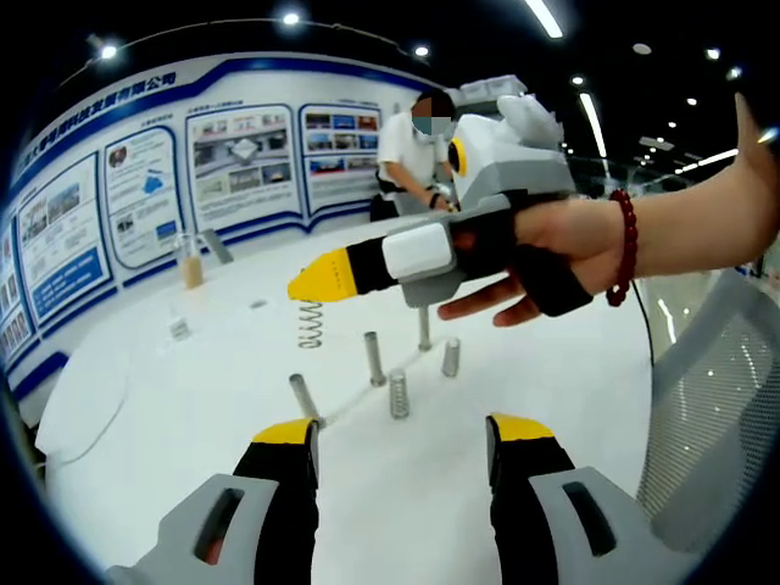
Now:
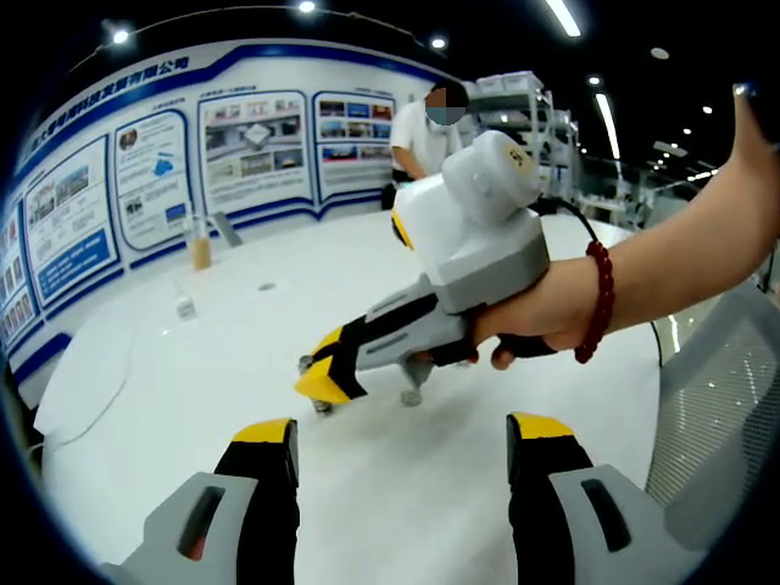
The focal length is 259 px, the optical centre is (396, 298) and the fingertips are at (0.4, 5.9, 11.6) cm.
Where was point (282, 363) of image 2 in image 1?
[273, 382]
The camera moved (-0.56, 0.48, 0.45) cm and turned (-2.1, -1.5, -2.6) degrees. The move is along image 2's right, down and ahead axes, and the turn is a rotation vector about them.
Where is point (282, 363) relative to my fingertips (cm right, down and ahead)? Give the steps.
Same point in image 1: (273, 382)
Lens distortion: too large to triangulate
Depth ≈ 26.1 cm
Right of the camera ≈ -12.7 cm
Down from the camera ≈ 7.2 cm
Offset = (right, down, depth) - fingertips = (-12.7, 7.2, 26.1) - (0.4, 5.9, 11.6) = (-13.1, 1.3, 14.5) cm
Between the fingers? no
